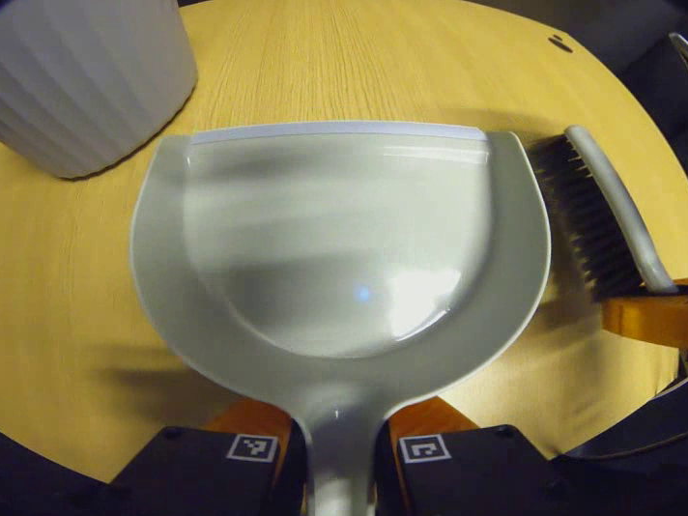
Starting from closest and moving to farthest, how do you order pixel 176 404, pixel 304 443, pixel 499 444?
pixel 499 444 → pixel 304 443 → pixel 176 404

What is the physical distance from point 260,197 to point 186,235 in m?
0.042

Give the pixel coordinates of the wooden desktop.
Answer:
[48, 295]

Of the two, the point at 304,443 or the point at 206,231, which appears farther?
the point at 206,231

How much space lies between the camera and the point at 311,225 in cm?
13.8

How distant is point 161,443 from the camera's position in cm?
6.2

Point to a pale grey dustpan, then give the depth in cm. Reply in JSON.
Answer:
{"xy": [338, 245], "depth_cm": 13.8}

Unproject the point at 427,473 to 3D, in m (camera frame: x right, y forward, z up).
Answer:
(0.021, 0.057, -0.061)

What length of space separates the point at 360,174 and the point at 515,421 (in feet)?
0.557

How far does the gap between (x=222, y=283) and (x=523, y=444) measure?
0.139m

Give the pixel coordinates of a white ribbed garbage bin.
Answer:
(71, 71)

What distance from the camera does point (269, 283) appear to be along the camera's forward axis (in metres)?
0.136

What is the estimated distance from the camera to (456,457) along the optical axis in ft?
0.203

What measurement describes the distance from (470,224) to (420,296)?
4.7 cm

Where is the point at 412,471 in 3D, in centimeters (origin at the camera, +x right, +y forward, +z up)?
(1.8, 5.9, -6.0)

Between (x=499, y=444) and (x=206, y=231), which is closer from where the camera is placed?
(x=499, y=444)

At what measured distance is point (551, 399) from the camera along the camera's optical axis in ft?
0.432

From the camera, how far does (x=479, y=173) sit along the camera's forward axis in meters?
0.142

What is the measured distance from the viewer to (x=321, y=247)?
138 millimetres

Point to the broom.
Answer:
(602, 211)

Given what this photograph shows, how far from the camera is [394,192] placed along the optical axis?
14.0 centimetres
